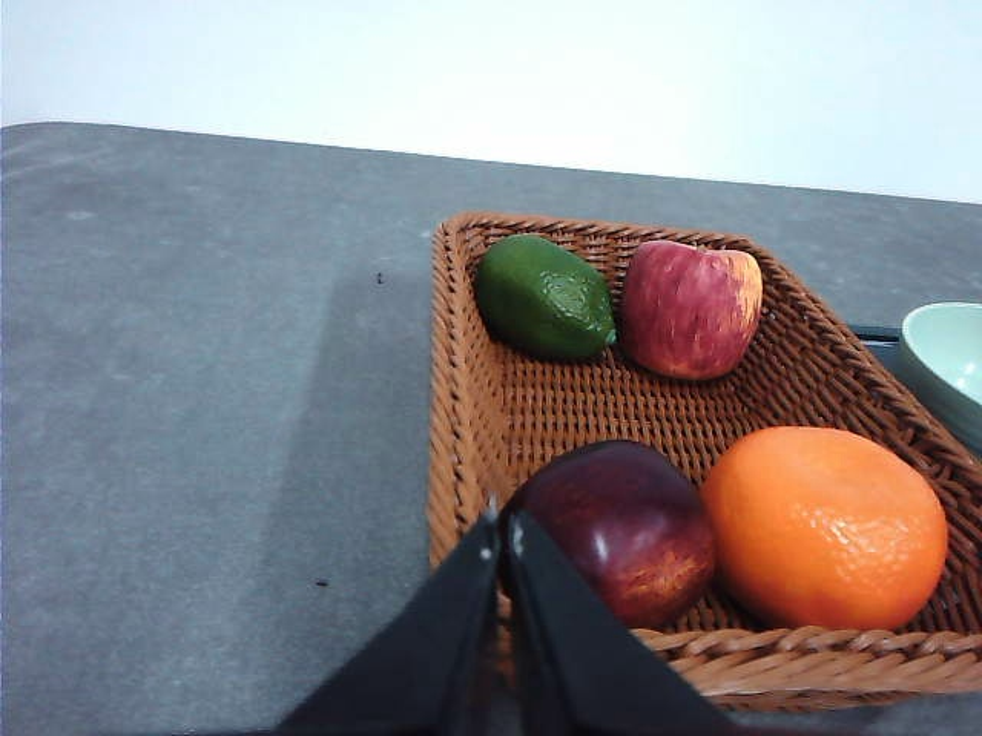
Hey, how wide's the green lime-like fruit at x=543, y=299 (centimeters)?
The green lime-like fruit at x=543, y=299 has a width of 5.6 cm.
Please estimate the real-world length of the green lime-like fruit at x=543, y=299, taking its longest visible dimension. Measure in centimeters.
Along its longest axis, the green lime-like fruit at x=543, y=299 measures 8.1 cm.
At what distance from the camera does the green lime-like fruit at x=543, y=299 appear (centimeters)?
The distance from the camera to the green lime-like fruit at x=543, y=299 is 34.8 cm.
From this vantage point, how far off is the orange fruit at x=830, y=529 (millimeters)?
The orange fruit at x=830, y=529 sits 211 mm from the camera.
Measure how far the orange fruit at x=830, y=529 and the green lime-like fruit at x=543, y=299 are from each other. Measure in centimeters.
The orange fruit at x=830, y=529 and the green lime-like fruit at x=543, y=299 sit about 17.9 cm from each other.
